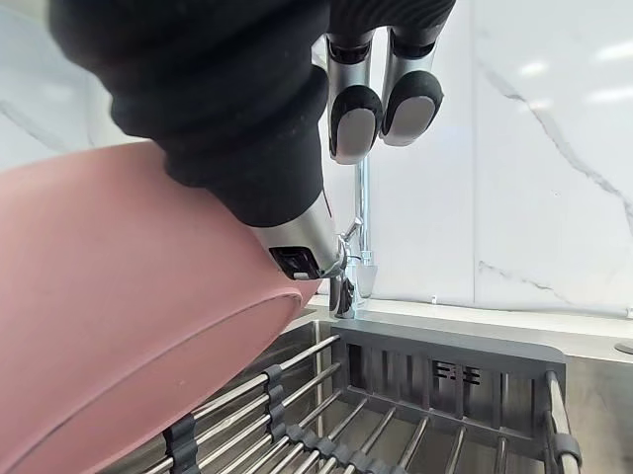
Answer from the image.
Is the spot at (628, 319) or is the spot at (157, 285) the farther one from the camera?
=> The spot at (628, 319) is the farther one.
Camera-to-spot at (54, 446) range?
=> About 100 mm.
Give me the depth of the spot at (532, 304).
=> Somewhere near 374 mm.
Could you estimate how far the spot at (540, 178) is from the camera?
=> It's about 392 mm away.
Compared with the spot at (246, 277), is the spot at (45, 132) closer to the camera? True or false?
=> false
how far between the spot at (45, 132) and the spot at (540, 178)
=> I get 942 mm.
